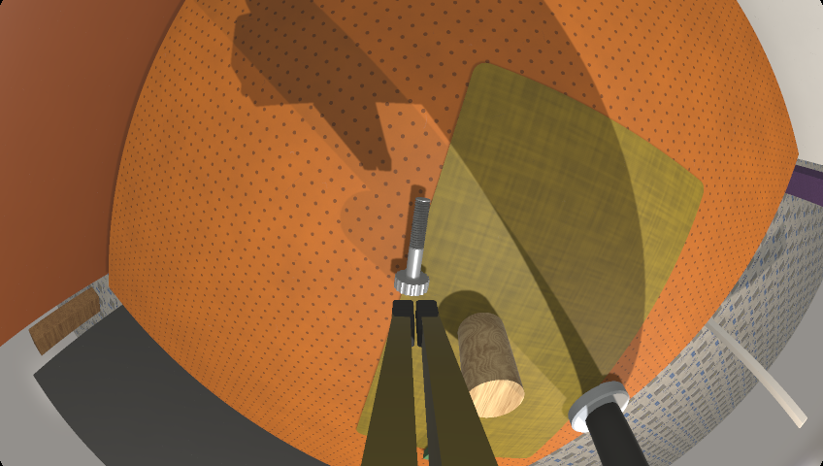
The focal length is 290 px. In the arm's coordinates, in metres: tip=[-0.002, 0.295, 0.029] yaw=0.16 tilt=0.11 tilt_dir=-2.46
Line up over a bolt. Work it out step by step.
Bolt: at (412, 276)
Where the gripper would land: (424, 226)
Gap right in the image ≈ -0.007 m
Gap up in the image ≈ -0.035 m
Image right, in the arm's axes = (cos(yaw), sin(yaw)) = (cos(0.16), sin(0.16)) = (0.987, 0.159)
Image up, in the arm's axes = (-sin(yaw), cos(yaw)) = (-0.159, 0.987)
Move = gap right * image right + gap up * image up = -0.007 * (0.987, 0.159) + (-0.035) * (-0.159, 0.987) = (-0.001, -0.036) m
Goal = tip + move = (-0.002, 0.295) + (-0.001, -0.036) = (-0.003, 0.259) m
Length of the move = sqrt((-0.001)^2 + (-0.036)^2) = 0.036 m
Lined up already (within 0.02 m)? 0.036 >= 0.02, so no
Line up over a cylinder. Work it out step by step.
Cylinder: at (489, 365)
Where the gripper would land: (424, 226)
Gap right in the image ≈ 0.055 m
Gap up in the image ≈ -0.082 m
Image right, in the arm's axes = (cos(yaw), sin(yaw)) = (cos(0.16), sin(0.16)) = (0.987, 0.159)
Image up, in the arm's axes = (-sin(yaw), cos(yaw)) = (-0.159, 0.987)
Move = gap right * image right + gap up * image up = 0.055 * (0.987, 0.159) + (-0.082) * (-0.159, 0.987) = (0.067, -0.072) m
Goal = tip + move = (-0.002, 0.295) + (0.067, -0.072) = (0.065, 0.223) m
Length of the move = sqrt(0.067^2 + (-0.072)^2) = 0.098 m
Lined up already (within 0.02 m)? 0.098 >= 0.02, so no
